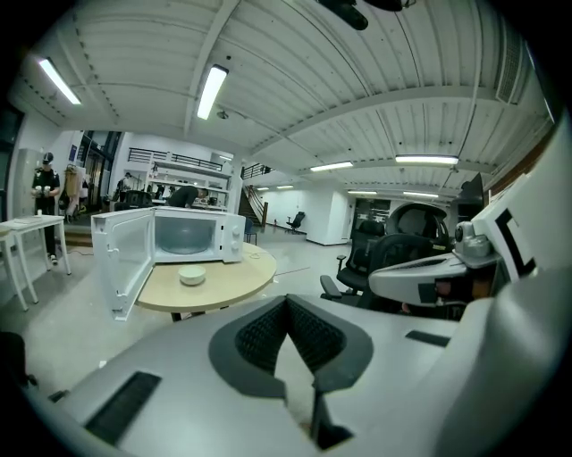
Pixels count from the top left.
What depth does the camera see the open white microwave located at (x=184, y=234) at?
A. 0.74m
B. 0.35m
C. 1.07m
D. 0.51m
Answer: A
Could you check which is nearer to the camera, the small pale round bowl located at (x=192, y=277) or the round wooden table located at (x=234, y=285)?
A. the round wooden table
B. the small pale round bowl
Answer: B
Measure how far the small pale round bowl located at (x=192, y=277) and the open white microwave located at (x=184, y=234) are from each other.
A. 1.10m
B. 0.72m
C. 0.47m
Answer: C
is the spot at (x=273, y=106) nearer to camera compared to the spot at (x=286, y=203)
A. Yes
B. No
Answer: A
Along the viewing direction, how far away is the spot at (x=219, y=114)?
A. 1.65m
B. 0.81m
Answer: A
